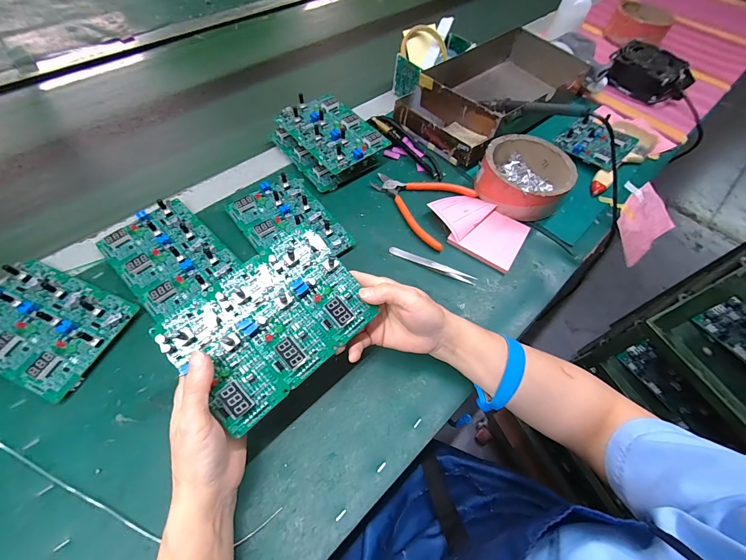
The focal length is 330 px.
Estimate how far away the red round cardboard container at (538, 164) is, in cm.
46.5
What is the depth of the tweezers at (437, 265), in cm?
41.0
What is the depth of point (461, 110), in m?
0.526
